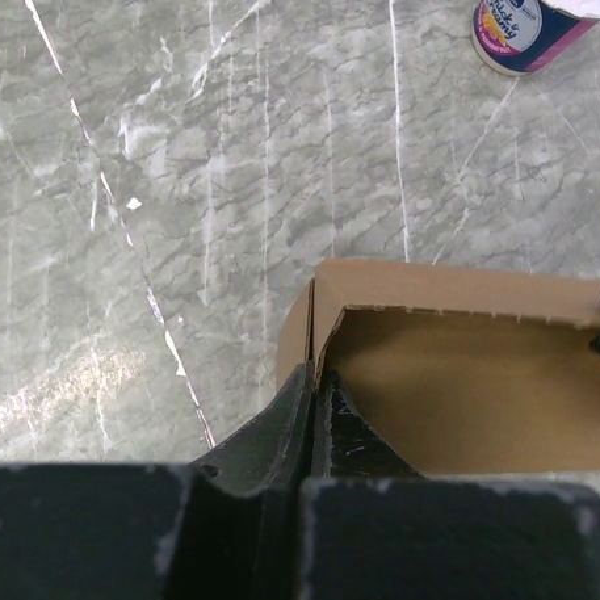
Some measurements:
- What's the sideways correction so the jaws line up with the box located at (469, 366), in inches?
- 2 inches right
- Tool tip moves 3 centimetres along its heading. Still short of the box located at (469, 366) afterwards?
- No
